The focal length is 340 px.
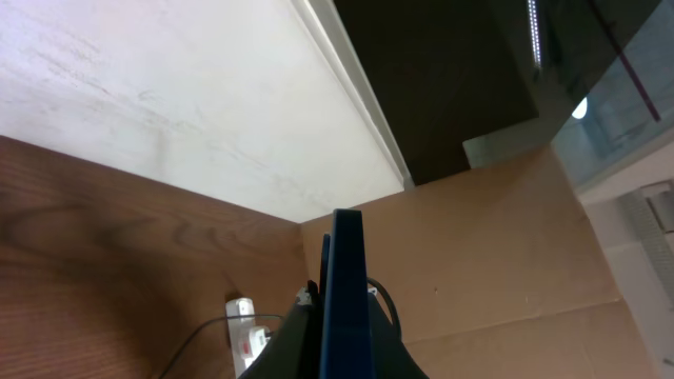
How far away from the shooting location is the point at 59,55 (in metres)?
0.293

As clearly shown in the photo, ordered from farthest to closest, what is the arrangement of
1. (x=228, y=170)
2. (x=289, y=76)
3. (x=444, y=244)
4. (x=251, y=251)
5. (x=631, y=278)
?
(x=631, y=278)
(x=444, y=244)
(x=251, y=251)
(x=228, y=170)
(x=289, y=76)

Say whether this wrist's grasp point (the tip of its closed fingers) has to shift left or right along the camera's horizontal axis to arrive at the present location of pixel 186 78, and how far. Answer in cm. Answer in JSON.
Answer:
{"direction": "left", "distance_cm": 15.9}

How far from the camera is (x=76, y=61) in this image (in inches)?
11.94

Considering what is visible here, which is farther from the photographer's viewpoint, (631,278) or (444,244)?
(631,278)

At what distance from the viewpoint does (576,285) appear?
0.808 m

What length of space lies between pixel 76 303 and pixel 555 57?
2.591ft

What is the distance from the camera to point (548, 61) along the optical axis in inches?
23.16

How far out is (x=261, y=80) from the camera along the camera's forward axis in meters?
0.389

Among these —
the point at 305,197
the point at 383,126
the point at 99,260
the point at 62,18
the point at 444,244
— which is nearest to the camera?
the point at 62,18

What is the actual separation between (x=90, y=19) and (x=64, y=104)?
13.0 cm

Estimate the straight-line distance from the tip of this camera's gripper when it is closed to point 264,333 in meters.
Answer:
0.601

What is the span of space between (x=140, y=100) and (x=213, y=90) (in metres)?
0.079

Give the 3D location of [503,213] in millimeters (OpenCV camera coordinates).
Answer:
(435, 62, 903)

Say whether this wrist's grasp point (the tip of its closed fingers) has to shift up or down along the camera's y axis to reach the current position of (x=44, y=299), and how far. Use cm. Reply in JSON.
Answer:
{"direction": "down", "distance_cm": 8.4}

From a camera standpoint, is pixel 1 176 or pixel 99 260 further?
pixel 99 260

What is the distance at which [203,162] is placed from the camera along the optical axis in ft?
1.802

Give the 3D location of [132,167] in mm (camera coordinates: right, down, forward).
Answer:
(-311, -33, 509)

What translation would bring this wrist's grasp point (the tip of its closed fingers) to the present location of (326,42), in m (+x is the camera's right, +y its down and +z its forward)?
(-0.012, -0.187, 0.260)

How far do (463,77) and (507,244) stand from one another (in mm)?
505

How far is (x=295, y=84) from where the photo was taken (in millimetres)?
409

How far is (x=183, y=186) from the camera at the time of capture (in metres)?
0.624

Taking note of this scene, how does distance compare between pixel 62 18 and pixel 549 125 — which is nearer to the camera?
pixel 62 18

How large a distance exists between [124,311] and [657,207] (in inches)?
133.49

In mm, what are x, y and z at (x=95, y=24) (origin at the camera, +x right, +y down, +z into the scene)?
(-198, -134, 274)

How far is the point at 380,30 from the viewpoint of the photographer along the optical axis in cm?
42.1

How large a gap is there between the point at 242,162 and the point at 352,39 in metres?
0.280
